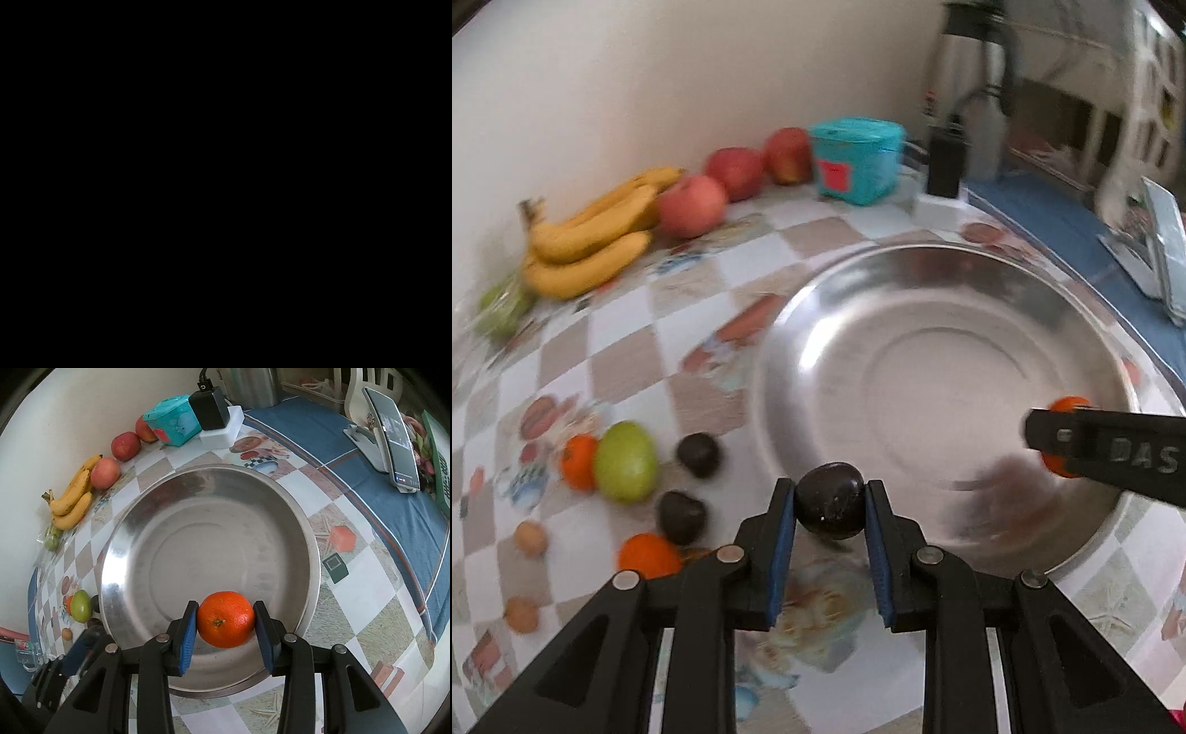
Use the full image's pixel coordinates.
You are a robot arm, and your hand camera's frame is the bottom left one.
Query: How far back from the lens is the white block at (225, 431)? Round it.
Result: 0.20 metres
Query: what depth is the steel bowl at (118, 542) at
Round it.
Result: 0.19 metres
Query: Could you estimate how far the orange at (225, 623) is from the camera? Round it.
Result: 0.10 metres
Query: Checking: how far is point (96, 458) from my camera right now? Round it.
Result: 0.27 metres
